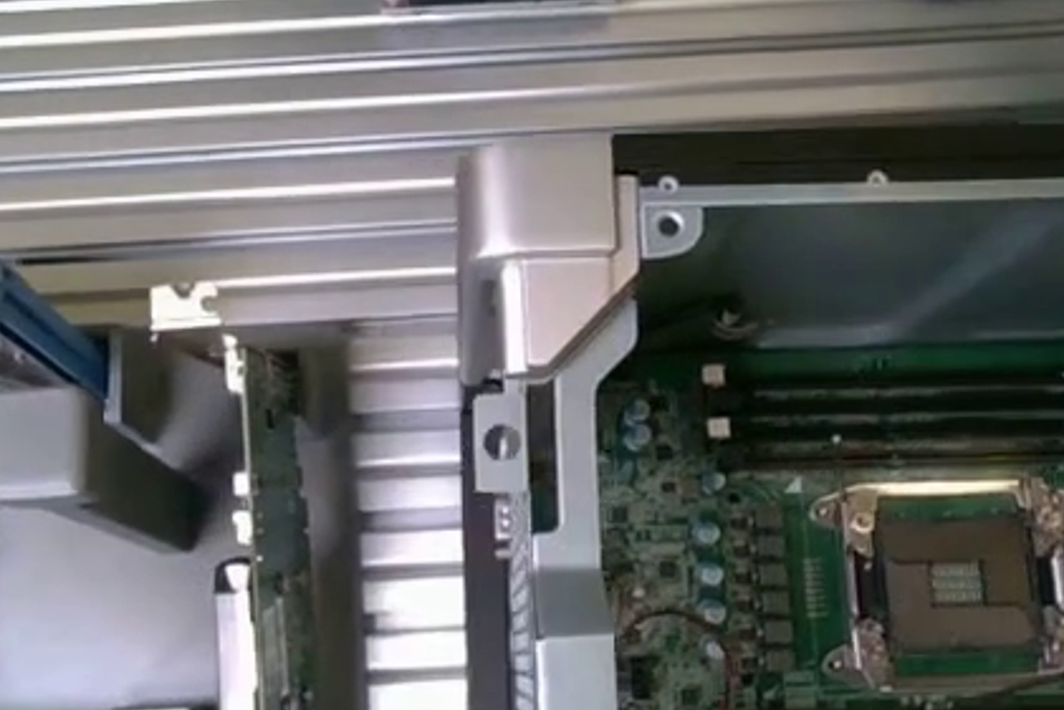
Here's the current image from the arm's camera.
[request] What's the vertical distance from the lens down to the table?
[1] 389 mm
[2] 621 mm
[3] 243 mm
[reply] [1] 389 mm
